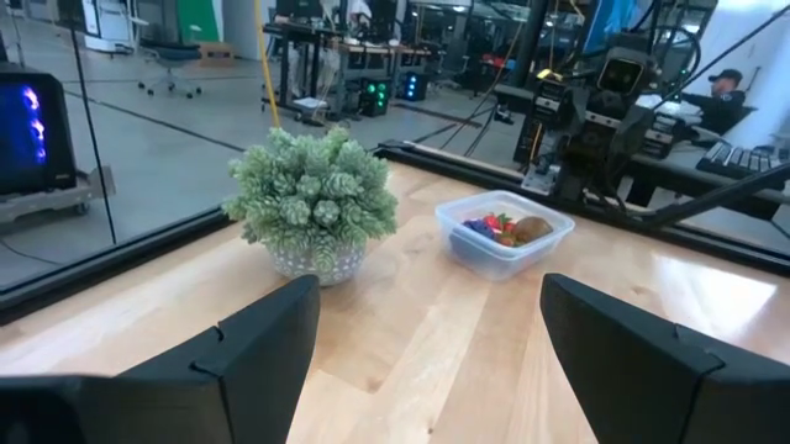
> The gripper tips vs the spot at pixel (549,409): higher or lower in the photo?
Higher.
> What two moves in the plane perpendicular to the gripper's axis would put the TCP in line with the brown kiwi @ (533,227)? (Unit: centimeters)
16.0 centimeters to the right, then 11.9 centimeters down.
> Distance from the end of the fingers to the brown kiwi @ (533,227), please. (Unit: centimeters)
Roughly 42.8 centimeters.
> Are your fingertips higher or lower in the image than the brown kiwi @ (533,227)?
Lower.
